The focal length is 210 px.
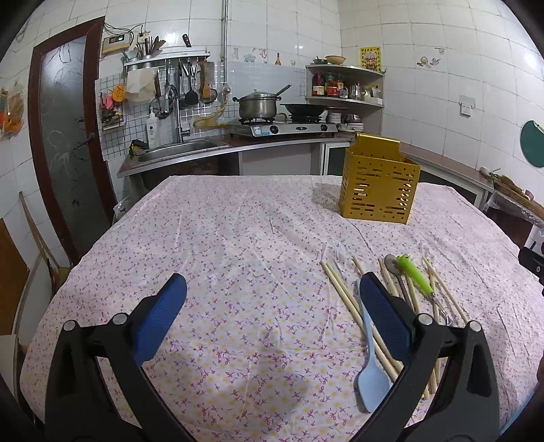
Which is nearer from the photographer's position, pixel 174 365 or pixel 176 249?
pixel 174 365

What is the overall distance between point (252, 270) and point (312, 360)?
146 millimetres

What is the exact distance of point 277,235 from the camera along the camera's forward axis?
0.349 metres

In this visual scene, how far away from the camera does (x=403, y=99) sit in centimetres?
138.5

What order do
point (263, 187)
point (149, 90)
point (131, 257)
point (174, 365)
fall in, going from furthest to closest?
point (149, 90), point (263, 187), point (131, 257), point (174, 365)

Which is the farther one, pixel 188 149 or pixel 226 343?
pixel 188 149

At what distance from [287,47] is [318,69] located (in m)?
0.355

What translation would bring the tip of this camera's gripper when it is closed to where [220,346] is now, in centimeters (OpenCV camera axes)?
(-5.1, 9.4, 4.6)

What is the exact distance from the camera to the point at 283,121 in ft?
4.977

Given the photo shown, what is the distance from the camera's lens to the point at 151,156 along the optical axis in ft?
3.147

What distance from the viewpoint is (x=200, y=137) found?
4.470ft

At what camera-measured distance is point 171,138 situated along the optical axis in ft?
4.148

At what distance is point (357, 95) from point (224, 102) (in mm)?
1156

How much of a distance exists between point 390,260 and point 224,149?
90.4 cm

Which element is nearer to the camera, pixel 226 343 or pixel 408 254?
pixel 226 343

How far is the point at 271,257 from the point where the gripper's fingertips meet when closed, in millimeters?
174

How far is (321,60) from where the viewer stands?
1.472m

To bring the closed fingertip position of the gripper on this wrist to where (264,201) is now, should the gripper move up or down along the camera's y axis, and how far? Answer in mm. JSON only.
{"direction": "up", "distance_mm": 69}

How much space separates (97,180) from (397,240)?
1694mm

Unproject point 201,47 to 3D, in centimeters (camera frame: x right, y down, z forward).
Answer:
(-50.3, -122.1, 106.3)

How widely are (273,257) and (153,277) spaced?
7.00 inches

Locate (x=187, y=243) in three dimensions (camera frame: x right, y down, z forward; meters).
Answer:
(-0.138, 0.042, 0.323)

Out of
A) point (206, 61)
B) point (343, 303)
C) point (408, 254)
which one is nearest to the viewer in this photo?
point (343, 303)

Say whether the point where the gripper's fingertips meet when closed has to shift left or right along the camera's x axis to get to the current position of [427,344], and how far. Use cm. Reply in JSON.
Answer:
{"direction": "right", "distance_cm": 5.5}

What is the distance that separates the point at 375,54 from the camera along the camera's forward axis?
1.387m

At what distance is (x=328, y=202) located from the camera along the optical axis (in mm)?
462

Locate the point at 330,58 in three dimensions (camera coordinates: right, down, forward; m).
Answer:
(0.516, -1.405, 1.399)
